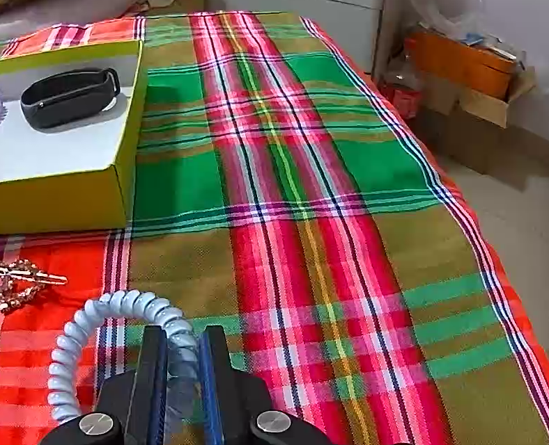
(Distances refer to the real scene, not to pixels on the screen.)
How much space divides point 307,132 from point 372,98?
0.071 metres

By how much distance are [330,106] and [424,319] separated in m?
0.151

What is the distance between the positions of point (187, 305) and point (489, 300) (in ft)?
0.420

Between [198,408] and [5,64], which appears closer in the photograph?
[198,408]

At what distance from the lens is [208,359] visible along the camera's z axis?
98 millimetres

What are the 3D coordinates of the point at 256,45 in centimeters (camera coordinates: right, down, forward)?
(-1.0, -14.4, 32.9)

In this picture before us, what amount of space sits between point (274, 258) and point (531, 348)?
0.120 m

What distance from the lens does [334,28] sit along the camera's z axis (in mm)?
814

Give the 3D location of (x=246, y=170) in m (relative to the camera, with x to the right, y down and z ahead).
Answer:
(-0.013, -0.026, 0.212)

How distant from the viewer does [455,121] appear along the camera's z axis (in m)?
1.049

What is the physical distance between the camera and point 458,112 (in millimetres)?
1027

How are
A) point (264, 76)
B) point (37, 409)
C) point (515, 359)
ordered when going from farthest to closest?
point (264, 76) > point (515, 359) > point (37, 409)

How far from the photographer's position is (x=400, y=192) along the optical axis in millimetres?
211

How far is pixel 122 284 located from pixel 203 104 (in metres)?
0.144

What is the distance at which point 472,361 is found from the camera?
5.83 inches

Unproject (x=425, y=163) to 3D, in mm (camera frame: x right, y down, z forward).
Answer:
(86, -33, 230)

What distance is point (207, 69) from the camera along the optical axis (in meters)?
0.295

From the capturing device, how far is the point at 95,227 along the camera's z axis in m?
0.175

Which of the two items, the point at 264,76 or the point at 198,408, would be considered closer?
the point at 198,408

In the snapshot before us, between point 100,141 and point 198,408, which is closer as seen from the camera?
point 198,408

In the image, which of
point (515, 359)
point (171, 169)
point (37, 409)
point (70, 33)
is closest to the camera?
point (37, 409)

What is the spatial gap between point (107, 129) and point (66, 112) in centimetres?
3.0

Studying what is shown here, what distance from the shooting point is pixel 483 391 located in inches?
5.49
